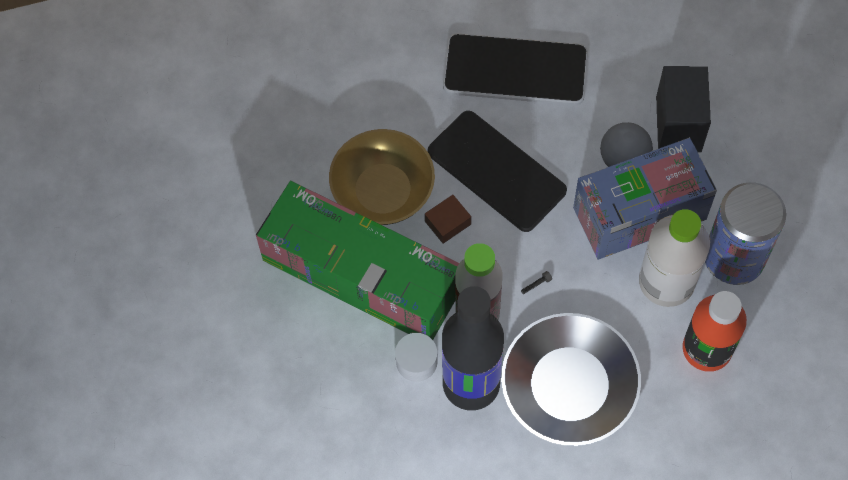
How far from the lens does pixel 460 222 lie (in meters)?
1.698

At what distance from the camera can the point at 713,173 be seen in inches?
68.49

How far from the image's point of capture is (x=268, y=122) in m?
1.774

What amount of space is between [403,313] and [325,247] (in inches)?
4.18

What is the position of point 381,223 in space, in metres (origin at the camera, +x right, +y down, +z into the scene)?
(-0.045, -0.018, 1.683)

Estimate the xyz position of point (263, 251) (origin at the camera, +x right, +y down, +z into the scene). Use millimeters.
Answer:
(-170, 12, 1677)

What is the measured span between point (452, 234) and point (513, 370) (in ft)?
0.556

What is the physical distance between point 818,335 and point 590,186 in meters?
0.287

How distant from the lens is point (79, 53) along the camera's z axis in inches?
71.42

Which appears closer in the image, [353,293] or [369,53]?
[353,293]

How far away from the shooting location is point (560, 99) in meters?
1.770

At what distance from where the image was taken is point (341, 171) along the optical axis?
172.7cm

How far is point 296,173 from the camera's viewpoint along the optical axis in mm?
1748

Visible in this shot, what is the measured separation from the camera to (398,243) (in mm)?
1635

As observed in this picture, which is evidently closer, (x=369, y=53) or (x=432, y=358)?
(x=432, y=358)

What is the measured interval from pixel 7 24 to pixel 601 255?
736mm

